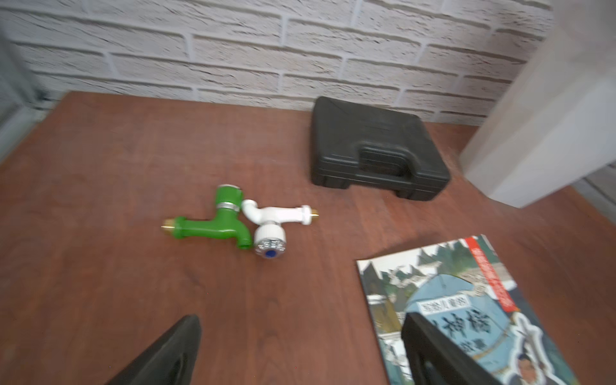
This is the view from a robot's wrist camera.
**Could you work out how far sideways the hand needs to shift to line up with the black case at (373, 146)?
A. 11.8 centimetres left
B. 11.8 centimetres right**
B

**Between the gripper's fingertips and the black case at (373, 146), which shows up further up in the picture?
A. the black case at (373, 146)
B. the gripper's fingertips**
A

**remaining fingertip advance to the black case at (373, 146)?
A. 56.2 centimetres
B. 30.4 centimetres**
B

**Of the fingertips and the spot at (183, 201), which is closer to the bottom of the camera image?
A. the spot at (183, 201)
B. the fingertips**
B

